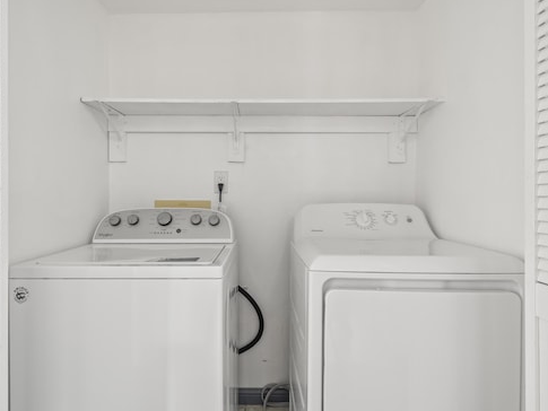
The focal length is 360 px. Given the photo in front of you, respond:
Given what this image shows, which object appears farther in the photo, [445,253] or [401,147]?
[401,147]

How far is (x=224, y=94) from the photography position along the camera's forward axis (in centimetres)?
204

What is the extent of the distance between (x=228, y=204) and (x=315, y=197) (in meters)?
0.50

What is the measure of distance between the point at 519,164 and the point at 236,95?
54.9 inches

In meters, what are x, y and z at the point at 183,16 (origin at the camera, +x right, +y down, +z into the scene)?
(-0.52, -1.09, 2.02)

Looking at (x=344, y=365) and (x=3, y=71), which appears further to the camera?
(x=344, y=365)

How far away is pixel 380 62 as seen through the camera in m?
2.05

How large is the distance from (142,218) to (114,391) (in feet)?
2.81

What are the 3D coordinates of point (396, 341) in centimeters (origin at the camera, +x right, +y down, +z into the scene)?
(39, 44, 120)

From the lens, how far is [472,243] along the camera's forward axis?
1.54 m

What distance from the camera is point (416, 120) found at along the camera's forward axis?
2.02m

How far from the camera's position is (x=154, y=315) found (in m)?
1.16

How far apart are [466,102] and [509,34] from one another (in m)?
0.33

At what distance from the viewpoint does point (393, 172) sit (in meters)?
2.10

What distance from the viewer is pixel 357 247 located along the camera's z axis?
1.43 meters

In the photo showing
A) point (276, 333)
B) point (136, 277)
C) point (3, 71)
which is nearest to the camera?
point (3, 71)

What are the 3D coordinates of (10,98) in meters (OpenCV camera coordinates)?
(-0.90, -0.36, 1.18)

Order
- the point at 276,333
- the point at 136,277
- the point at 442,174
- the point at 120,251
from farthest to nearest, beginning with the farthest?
the point at 276,333 > the point at 442,174 > the point at 120,251 > the point at 136,277

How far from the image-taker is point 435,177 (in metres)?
1.85

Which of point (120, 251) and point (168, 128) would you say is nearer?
point (120, 251)

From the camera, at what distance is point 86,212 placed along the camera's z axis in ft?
5.77

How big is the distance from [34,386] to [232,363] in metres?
0.73

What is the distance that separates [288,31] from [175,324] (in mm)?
1685
